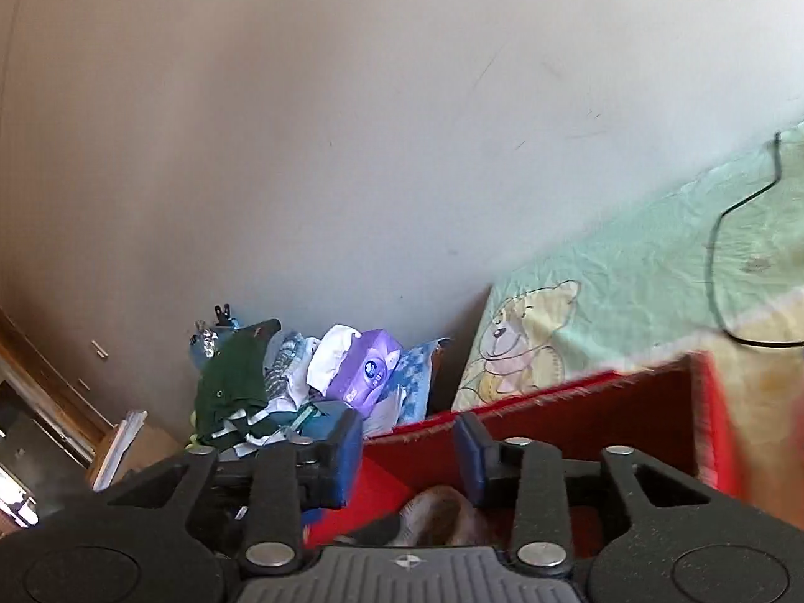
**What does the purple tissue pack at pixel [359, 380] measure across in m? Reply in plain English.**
I'd estimate 0.079 meters.

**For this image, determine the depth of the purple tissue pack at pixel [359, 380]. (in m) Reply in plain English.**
About 0.720 meters.

